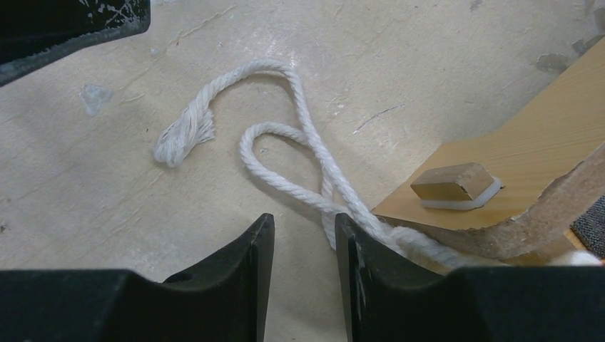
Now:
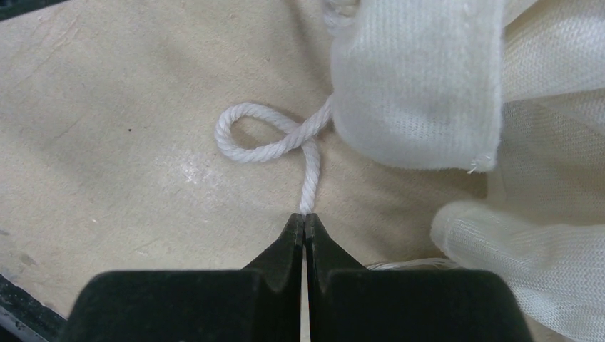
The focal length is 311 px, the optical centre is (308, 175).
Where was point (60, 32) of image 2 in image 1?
[121, 219]
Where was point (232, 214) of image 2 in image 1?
out of view
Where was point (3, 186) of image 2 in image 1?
out of view
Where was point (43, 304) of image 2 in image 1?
out of view
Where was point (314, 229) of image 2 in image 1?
on the gripper
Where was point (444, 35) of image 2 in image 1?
out of view
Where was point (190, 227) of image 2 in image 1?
out of view
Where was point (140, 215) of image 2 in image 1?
out of view
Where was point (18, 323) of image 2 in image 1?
out of view
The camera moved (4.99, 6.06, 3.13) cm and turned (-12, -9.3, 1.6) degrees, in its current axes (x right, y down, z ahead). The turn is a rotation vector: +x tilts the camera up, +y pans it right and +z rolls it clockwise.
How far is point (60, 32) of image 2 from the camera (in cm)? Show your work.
In image 1: (121, 219)
Lens distortion: small
With the camera's turn undone = (121, 219) rotated by (12, 9.3, -1.6) degrees = (186, 157)
Disparity in x = 186 - 60 = 126 px
Pixels from centre = 186 - 308 = -122 px
Depth = (focal length * move right - pixels from centre * move ahead) / disparity = (311 * 4.99 - (-122) * 3.13) / 126 = (1551.89 - (-381.86)) / 126 = 1933.75 / 126 = 15.3 cm
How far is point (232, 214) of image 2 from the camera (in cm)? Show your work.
In image 1: out of view, so can't triangulate
Depth by eye: about 15.8 cm
